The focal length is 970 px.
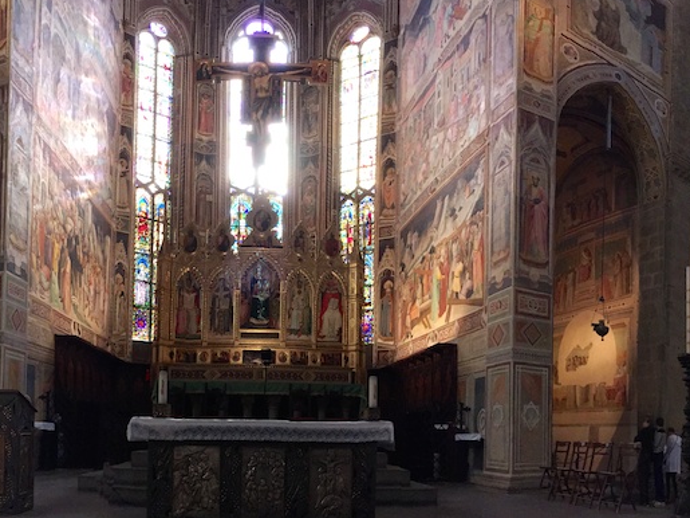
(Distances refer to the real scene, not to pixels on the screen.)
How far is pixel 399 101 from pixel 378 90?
171 centimetres

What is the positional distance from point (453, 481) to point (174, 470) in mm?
8656

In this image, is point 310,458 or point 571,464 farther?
point 571,464

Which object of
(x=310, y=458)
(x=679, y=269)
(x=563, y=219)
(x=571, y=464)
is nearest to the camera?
(x=310, y=458)

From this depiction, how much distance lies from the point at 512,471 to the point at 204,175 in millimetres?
15725

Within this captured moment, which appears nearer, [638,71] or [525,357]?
[525,357]

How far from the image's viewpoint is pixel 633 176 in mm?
22299

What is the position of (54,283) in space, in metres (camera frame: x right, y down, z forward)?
(-5.84, 0.50, 19.18)

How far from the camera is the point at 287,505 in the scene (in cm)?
1028

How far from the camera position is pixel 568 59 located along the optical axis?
1872cm

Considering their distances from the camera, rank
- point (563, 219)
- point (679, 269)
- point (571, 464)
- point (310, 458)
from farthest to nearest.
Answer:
point (563, 219), point (679, 269), point (571, 464), point (310, 458)

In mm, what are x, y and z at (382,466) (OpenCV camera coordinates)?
(527, 2958, 14002)

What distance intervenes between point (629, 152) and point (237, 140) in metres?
12.1

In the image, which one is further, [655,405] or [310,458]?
[655,405]

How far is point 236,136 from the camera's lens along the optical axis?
96.7 feet

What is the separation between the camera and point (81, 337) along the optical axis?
20990mm

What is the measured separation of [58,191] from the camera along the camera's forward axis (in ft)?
64.6

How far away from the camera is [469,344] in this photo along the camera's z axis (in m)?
18.7

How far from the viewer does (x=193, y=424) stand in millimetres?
10136

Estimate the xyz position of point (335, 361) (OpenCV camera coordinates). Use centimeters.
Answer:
(-26, 272, 2589)

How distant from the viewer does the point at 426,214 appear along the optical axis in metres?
23.6

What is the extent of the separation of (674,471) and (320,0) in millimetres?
20091

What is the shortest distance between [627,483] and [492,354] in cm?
392
